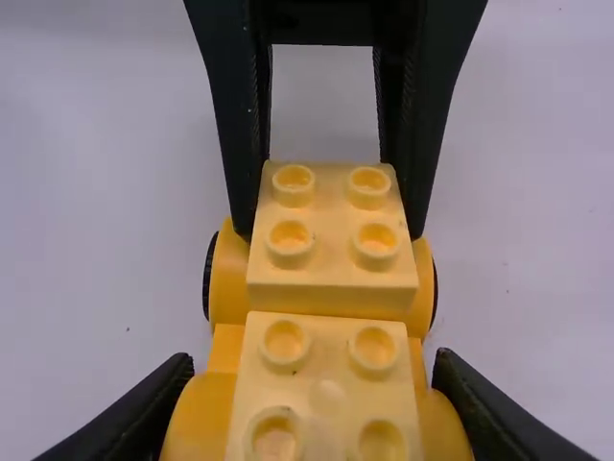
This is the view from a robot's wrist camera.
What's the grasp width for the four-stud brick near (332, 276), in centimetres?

roughly 3.3 cm

